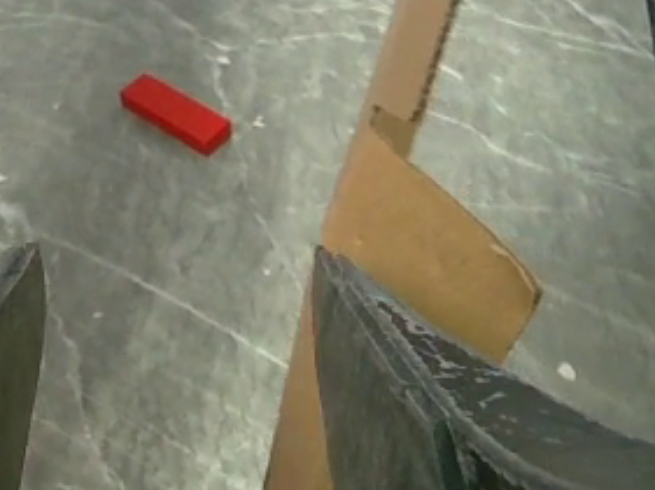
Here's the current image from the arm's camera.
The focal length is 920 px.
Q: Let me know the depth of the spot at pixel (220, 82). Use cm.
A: 68.0 cm from the camera.
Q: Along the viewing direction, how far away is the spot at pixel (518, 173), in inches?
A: That's 24.9 in.
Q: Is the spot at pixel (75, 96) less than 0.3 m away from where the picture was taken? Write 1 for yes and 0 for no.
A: 0
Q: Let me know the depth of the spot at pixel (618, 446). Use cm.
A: Roughly 8.6 cm.
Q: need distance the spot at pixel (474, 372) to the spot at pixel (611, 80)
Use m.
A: I get 0.631 m.
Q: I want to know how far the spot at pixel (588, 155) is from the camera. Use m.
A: Close to 0.646 m.
